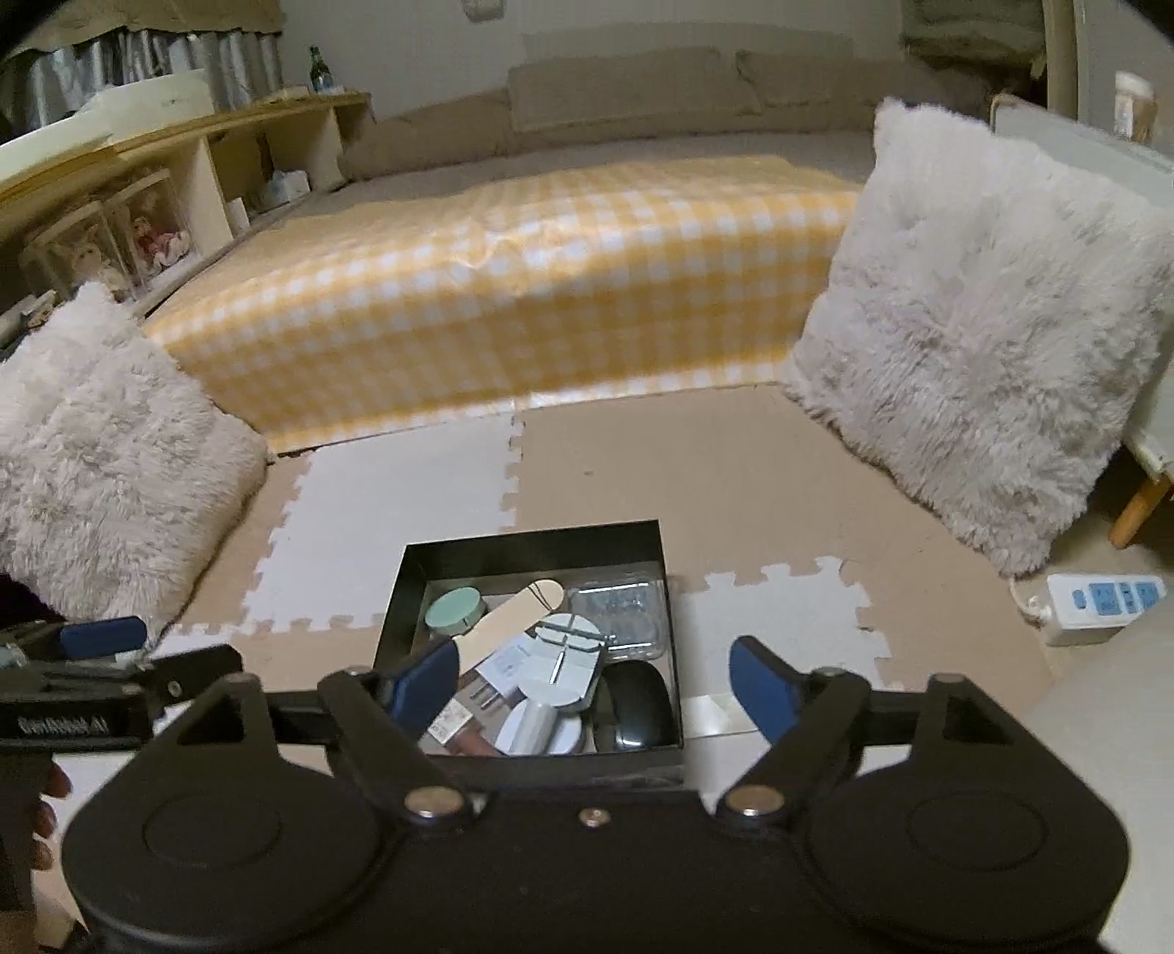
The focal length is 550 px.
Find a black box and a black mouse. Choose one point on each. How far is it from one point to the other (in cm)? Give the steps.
Black box: at (577, 555), depth ≈ 41.9 cm
Black mouse: at (633, 717), depth ≈ 32.5 cm
Offset in the image plane ≈ 10.2 cm
Depth offset = 41.9 - 32.5 = 9.4 cm
Straight-line distance = √(offset in the image plane² + depth offset²) = √(10.2² + 9.4²) = 13.9 cm
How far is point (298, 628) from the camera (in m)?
0.446
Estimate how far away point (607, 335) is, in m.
0.582
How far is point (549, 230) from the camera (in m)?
0.501
